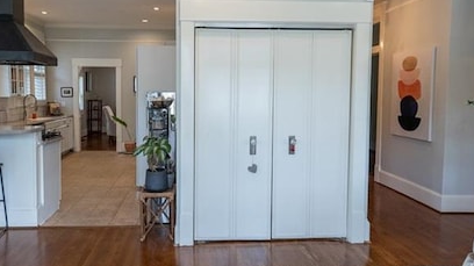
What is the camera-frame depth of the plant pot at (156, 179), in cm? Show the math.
Opposite edges: (144, 180), (168, 180)
True size across the line of sight ≈ 24.5 cm
Size in pixels = 168 - 144 = 24 px
Focal length ≈ 360 px
Depth = focal length × true size / size in pixels = 360 × 24.5 / 24 = 367.5 cm
